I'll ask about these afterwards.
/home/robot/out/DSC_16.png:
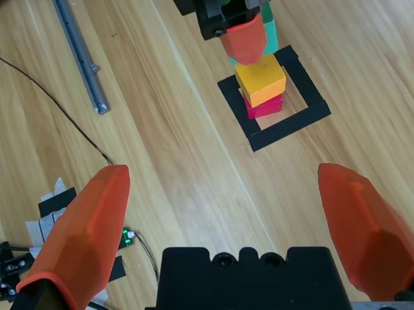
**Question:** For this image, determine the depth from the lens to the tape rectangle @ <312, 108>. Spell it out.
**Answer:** thirty-nine centimetres

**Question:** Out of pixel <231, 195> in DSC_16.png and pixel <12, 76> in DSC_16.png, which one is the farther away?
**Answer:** pixel <12, 76> in DSC_16.png

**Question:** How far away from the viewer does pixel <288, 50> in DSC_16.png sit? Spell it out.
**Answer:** forty-one centimetres

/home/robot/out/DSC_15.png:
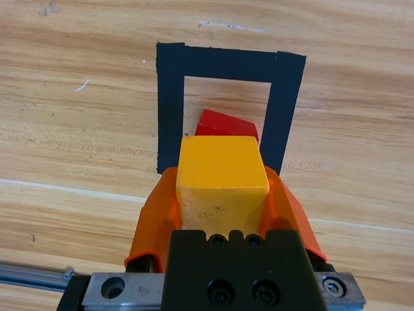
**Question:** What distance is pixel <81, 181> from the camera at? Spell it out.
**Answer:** twenty-three centimetres

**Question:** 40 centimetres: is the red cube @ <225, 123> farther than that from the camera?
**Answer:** no

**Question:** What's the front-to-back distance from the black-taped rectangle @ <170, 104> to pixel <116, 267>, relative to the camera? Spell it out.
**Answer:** eight centimetres

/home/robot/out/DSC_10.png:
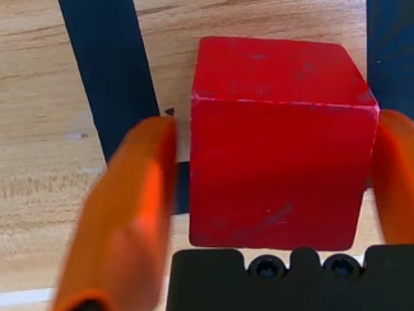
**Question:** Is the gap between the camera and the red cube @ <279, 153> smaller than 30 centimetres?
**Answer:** yes

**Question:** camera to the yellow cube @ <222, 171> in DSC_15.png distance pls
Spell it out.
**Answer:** twelve centimetres

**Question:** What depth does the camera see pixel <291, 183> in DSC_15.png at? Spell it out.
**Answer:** twenty-one centimetres

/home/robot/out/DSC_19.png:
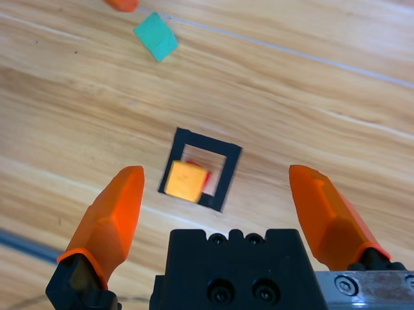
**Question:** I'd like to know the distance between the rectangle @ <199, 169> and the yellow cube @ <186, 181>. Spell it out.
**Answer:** two centimetres

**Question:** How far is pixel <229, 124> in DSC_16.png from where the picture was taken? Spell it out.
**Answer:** forty-one centimetres

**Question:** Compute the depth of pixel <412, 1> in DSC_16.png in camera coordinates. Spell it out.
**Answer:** thirty-nine centimetres

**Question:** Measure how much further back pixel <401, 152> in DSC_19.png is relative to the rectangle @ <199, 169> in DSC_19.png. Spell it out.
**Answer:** six centimetres

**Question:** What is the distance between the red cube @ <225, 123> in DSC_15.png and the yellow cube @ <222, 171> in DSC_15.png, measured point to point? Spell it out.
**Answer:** six centimetres

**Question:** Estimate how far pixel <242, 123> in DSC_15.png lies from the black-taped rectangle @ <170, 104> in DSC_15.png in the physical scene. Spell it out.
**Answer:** six centimetres

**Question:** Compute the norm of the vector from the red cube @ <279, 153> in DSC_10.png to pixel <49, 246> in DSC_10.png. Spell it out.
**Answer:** ten centimetres

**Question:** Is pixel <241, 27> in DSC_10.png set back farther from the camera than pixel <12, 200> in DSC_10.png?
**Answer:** no

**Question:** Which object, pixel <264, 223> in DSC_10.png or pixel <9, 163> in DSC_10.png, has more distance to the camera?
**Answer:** pixel <9, 163> in DSC_10.png

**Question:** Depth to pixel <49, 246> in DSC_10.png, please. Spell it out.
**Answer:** eighteen centimetres

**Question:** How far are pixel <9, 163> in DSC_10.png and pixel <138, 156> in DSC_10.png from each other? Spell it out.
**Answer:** six centimetres

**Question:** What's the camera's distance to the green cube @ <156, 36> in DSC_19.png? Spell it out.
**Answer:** thirty-four centimetres

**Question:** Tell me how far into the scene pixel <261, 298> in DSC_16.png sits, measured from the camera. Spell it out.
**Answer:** seven centimetres

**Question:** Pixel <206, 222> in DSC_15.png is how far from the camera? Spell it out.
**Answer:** thirteen centimetres

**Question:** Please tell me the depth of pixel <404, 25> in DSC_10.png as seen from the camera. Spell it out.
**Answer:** thirteen centimetres

